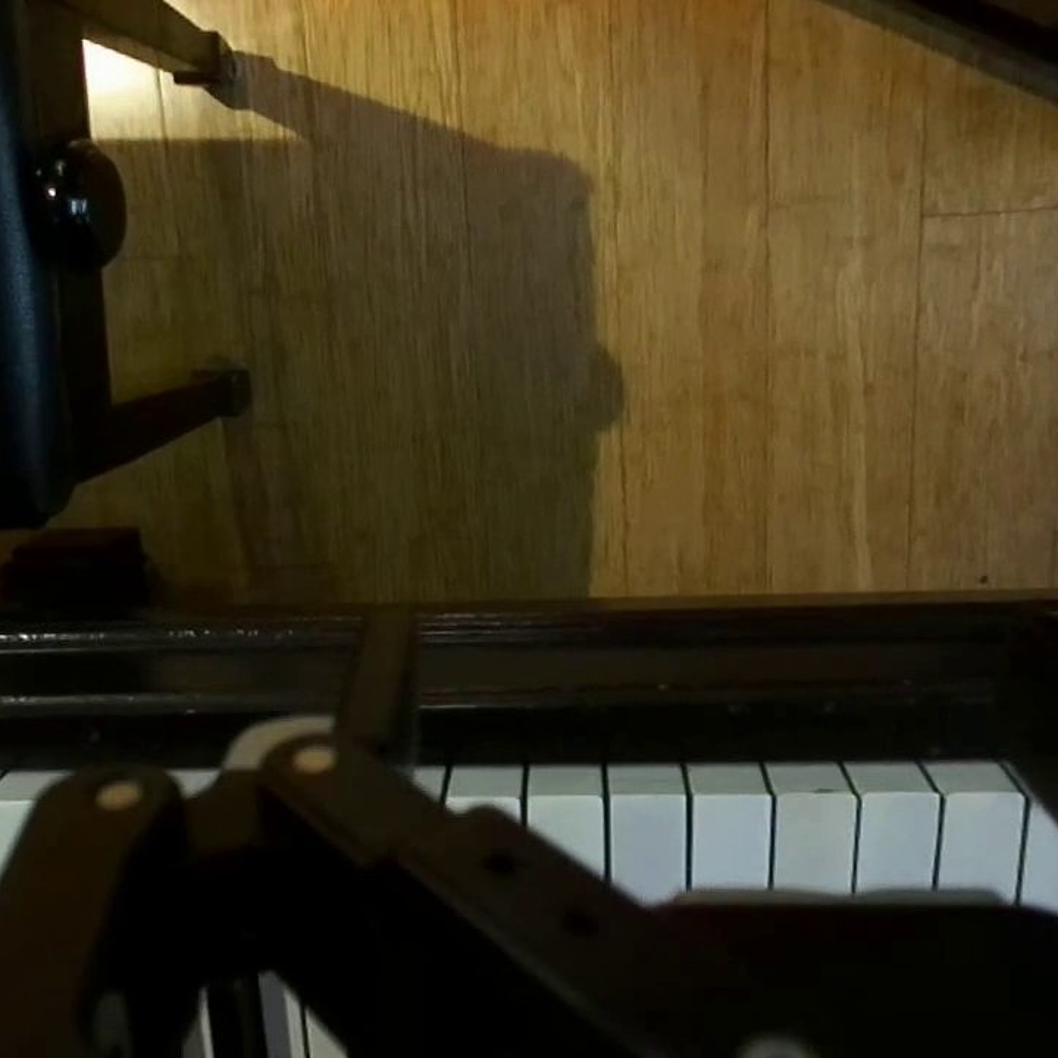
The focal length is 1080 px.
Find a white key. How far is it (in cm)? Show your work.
Position in the image: (816, 803)
Edge pixels: (775, 829), (857, 829)
Span in the image = 857 - 775 = 82 px
Actual span ~ 2.3 cm
Depth = focal length * actual span / span in the image = 1080 * 2.3 / 82 = 30.3 cm
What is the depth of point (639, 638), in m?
0.366
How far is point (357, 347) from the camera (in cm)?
103.1
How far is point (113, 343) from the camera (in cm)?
104.7
